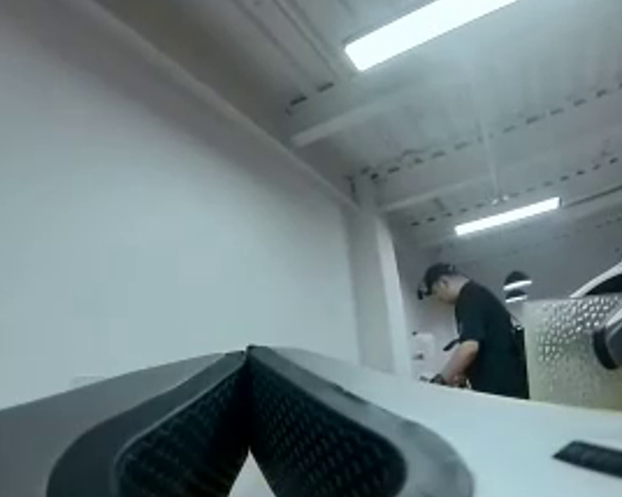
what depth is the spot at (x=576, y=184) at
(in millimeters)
Around 3504 mm.
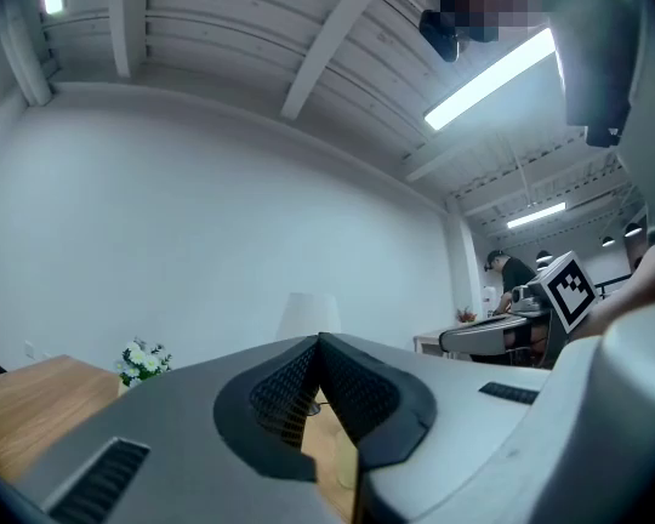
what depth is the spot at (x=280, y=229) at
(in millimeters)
Around 1143 mm.
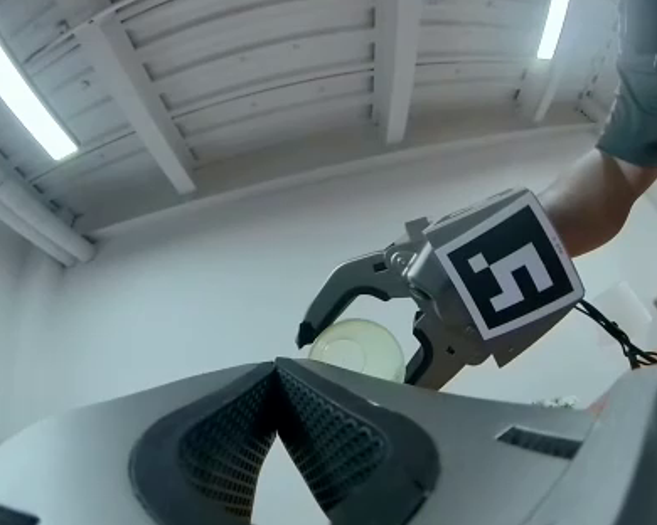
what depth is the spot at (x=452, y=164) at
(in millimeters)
Around 1640 mm.
